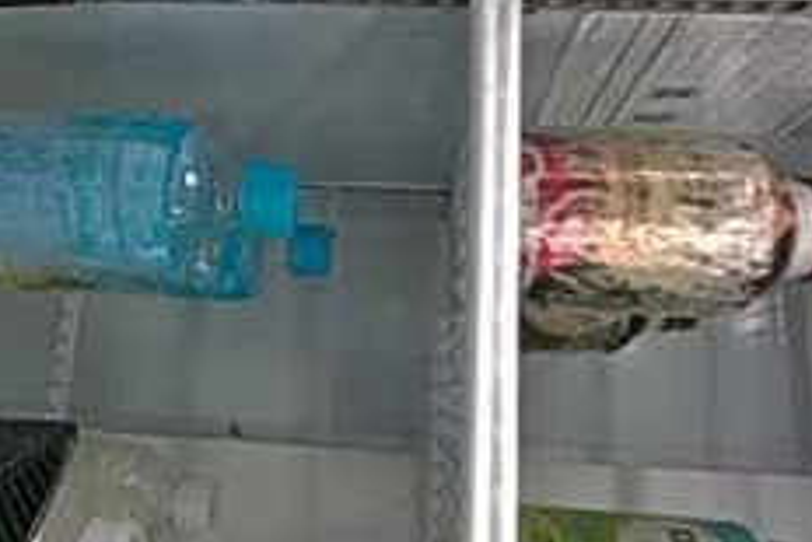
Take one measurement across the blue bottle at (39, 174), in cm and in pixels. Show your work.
True span ≈ 5.9 cm
Opposite edges: (30, 265), (45, 115)
Apparent span = sqrt((45 - 30)^2 + (265 - 115)^2) = 151 px
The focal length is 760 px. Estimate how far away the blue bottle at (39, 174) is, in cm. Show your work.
Depth = focal length * true span / apparent span = 760 * 5.9 / 151 = 29.7 cm
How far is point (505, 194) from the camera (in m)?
0.230
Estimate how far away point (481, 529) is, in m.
0.207
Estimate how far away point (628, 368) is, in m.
0.564
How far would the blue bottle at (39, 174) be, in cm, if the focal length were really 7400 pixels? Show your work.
Depth = focal length * true span / apparent span = 7400 * 5.9 / 151 = 289.1 cm
